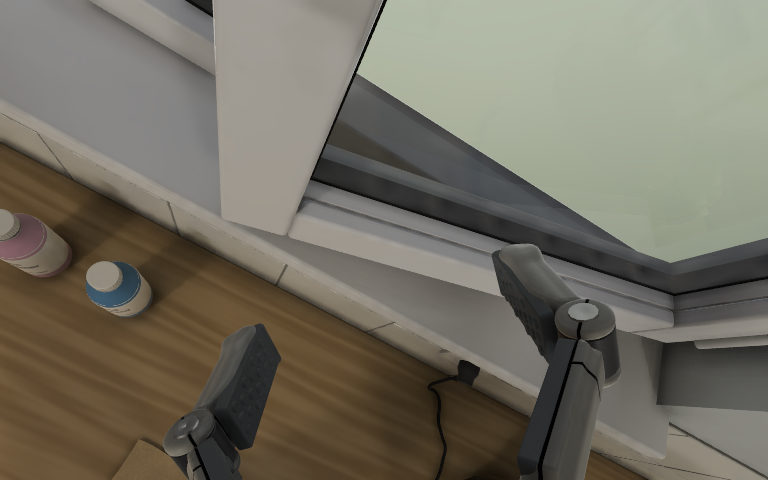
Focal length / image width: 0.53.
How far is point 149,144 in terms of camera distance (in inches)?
16.54

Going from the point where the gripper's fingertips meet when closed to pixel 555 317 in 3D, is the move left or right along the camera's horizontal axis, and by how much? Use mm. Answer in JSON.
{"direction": "right", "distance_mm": 39}

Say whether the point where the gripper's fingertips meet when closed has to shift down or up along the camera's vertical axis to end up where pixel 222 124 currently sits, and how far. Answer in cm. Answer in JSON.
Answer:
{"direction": "up", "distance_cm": 9.1}

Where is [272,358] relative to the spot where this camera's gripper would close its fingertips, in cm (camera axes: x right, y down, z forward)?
(-3.5, 1.4, 0.6)

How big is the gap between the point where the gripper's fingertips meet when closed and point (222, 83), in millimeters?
150

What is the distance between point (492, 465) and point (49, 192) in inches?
37.50

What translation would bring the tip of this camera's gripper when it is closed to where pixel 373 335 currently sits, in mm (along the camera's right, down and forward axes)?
(-21, 168, 706)

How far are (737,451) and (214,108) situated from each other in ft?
2.642

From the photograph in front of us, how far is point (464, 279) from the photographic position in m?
0.424

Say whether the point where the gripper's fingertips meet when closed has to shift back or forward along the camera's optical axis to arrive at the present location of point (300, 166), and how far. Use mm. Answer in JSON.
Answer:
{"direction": "forward", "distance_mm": 140}

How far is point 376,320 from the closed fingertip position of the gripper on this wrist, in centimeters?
60.8

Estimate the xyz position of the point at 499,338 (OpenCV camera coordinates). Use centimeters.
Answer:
(13.6, 11.6, 49.0)

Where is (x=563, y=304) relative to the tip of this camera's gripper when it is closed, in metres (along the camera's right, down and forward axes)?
(0.042, -0.010, -0.032)

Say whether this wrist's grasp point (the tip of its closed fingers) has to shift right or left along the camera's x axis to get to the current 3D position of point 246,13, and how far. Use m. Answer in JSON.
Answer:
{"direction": "left", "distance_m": 0.054}

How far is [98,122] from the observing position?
1.344 feet

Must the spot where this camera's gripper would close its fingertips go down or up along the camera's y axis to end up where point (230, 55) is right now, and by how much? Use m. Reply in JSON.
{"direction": "up", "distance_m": 0.107}

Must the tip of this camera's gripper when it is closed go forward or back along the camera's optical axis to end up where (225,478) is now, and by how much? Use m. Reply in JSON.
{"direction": "back", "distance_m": 0.045}

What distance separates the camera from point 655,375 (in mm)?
554

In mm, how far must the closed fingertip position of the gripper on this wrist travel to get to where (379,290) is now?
331

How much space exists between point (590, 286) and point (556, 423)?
1.332 feet
